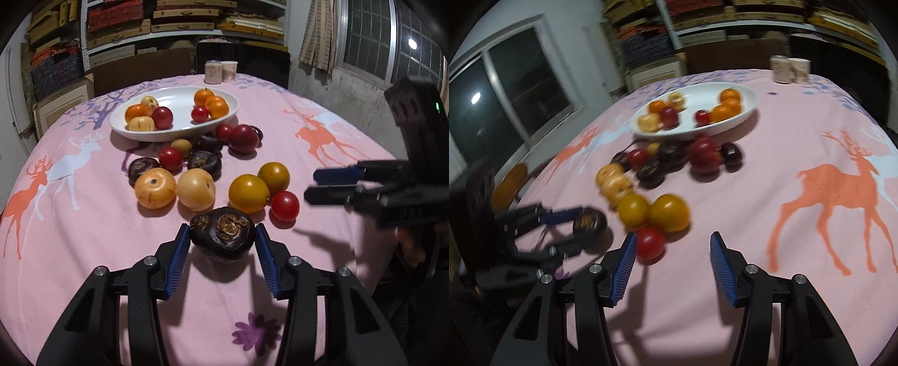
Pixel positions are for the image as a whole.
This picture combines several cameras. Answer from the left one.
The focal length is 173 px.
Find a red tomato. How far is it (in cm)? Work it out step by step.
Location: (285, 205)
Edges: (284, 190), (284, 223)
Size in pixels = 223 - 190 = 33 px
Physical size: about 3.1 cm
Distance from the camera = focal length * physical size / size in pixels = 173 * 3.1 / 33 = 16.3 cm
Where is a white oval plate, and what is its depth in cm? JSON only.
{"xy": [174, 135], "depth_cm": 22.4}
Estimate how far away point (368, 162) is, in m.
0.142
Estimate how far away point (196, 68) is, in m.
1.180
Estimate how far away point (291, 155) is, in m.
0.244
